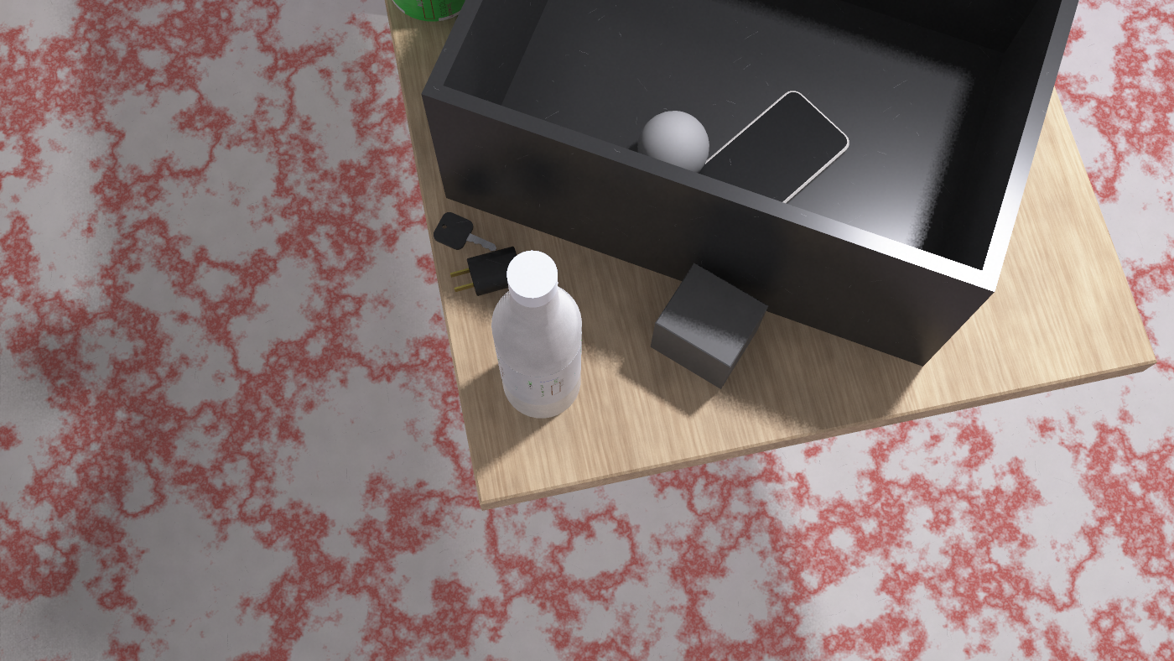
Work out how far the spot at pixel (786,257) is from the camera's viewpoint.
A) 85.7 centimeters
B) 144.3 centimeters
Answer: A
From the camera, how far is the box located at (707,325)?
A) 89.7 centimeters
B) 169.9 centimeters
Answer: A
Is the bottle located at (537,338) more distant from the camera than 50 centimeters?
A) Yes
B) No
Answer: A
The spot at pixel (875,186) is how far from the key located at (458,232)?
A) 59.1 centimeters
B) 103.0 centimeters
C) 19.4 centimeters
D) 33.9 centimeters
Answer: D
